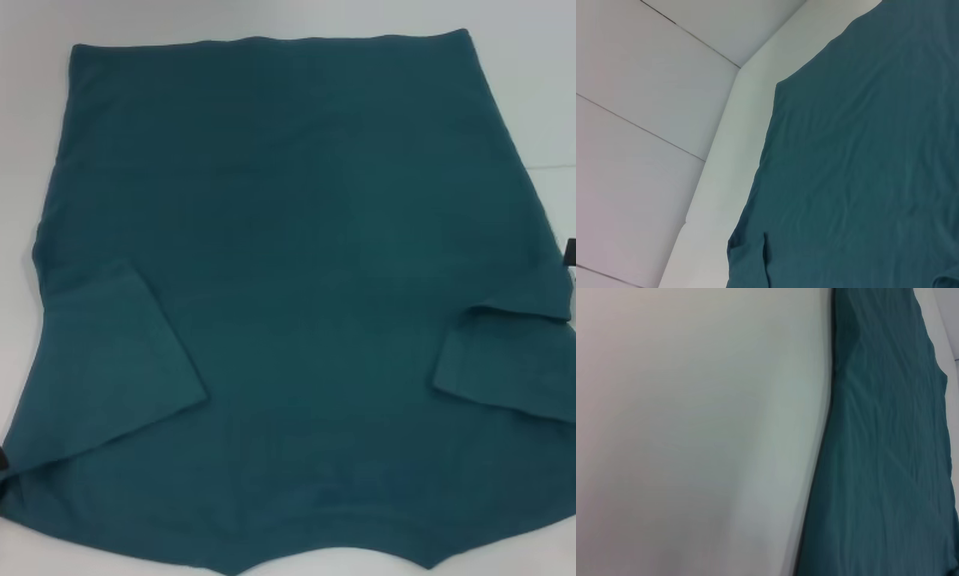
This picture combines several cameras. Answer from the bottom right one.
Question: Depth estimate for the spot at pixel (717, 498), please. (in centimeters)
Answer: ~16.4 centimeters

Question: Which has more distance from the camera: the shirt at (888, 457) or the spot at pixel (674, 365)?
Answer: the shirt at (888, 457)

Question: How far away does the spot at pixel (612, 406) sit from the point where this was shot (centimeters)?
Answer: ~12.7 centimeters

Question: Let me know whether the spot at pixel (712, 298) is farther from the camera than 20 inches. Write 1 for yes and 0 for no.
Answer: 0

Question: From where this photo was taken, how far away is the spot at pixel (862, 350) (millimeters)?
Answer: ~343 millimeters

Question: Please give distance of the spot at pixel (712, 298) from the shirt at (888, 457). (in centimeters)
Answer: ~26.6 centimeters

